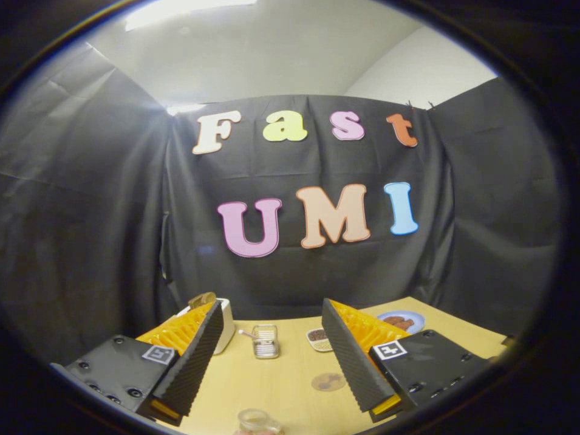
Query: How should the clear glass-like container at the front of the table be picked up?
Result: Gently, with a light grip
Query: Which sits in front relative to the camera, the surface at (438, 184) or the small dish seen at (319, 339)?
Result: small dish seen at (319, 339)
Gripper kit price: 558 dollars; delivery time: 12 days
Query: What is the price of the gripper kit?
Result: The gripper kit costs 558 dollars.
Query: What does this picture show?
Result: A fisheye view shows two gripper fingers over a light wooden table with a few small items, in front of a black curtain bearing colorful letters that spell "Fast UMI".
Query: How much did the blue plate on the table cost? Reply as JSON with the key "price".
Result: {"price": "can't tell from the photo"}
